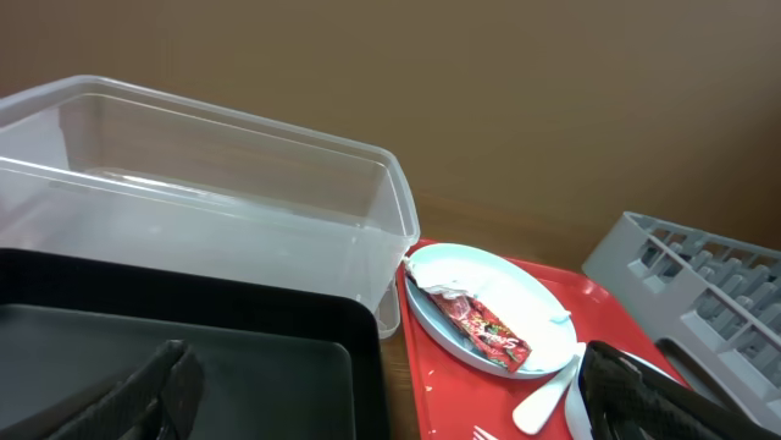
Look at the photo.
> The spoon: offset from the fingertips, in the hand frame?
Right 0.114 m, down 0.204 m, forward 0.144 m
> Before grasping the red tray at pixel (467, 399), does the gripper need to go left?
No
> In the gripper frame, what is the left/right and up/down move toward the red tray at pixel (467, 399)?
Right 0.061 m, down 0.191 m
